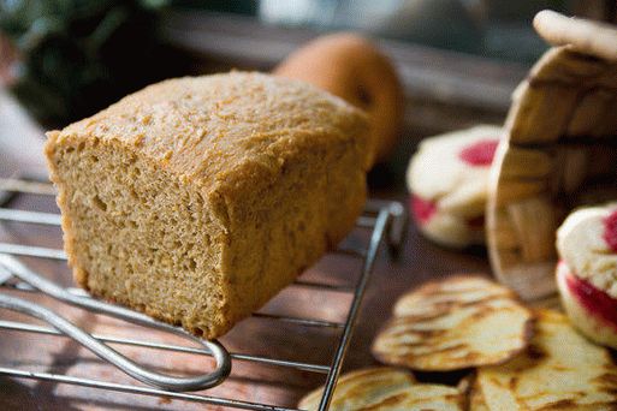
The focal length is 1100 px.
Ranking the loaf of bread and the spot at pixel <538, 227> by depth, the farther comes out as the spot at pixel <538, 227>.
The depth at the spot at pixel <149, 103> is 55.1 cm.
Of the spot at pixel <326, 24> and the stack of cookie located at <452, 184>, the camera is farther from the spot at pixel <326, 24>.
The estimated depth of the spot at pixel <469, 71> from the camera is 82.4 cm.
